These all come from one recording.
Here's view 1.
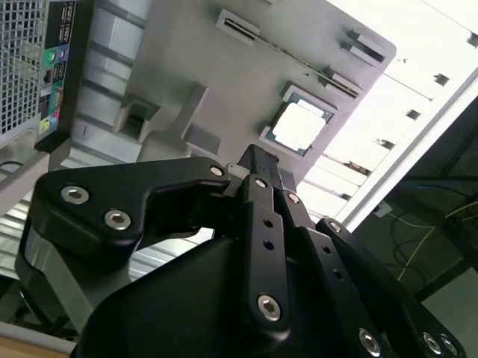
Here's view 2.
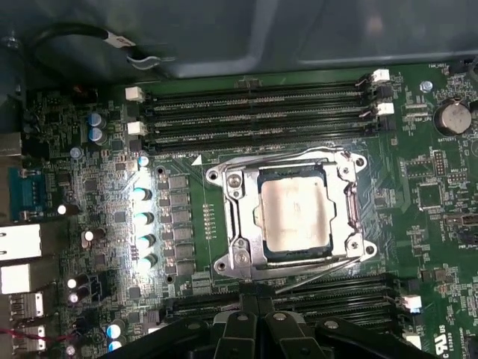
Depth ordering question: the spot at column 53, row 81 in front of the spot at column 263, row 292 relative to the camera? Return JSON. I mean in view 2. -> {"value": false}
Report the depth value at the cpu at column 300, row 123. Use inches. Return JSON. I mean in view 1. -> {"value_in": 11.7}
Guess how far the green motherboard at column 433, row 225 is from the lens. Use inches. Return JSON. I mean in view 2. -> {"value_in": 7.6}
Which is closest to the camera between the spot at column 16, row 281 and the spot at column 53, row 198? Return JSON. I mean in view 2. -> {"value": "spot at column 16, row 281"}
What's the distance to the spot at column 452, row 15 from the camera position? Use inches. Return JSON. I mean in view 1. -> {"value_in": 10.3}
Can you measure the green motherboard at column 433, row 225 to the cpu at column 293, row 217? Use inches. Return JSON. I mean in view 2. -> {"value_in": 3.8}
